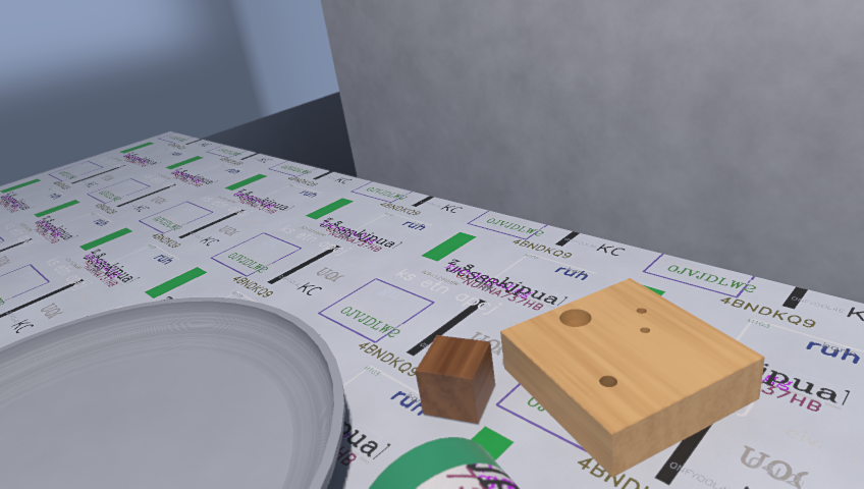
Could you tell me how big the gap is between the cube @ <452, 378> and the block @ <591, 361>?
1.1 centimetres
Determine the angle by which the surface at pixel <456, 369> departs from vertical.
89°
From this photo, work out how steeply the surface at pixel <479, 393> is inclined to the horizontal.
89°
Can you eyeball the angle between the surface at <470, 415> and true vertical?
0°
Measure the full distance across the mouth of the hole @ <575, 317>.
1.6 centimetres
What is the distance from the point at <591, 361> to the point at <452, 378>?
6.5 centimetres
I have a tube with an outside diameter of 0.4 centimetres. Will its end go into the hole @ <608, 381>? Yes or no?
yes
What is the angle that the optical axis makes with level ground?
27°
